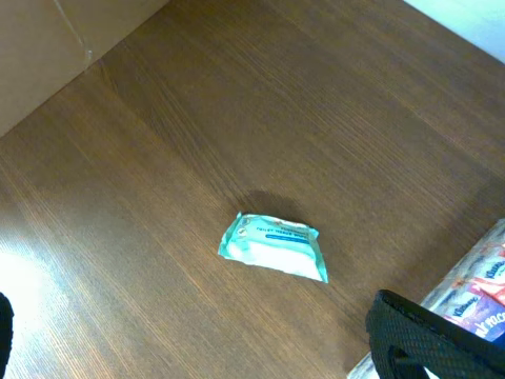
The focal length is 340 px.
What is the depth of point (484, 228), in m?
0.416
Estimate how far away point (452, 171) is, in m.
0.440
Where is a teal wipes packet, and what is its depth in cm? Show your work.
Location: (275, 244)
Edges: (225, 232), (322, 255)
Apparent span = sqrt((322 - 225)^2 + (255 - 232)^2) = 100 px
Real span: about 11.5 cm
Distance = focal length * real span / apparent span = 340 * 11.5 / 100 = 39.1 cm
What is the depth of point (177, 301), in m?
0.428
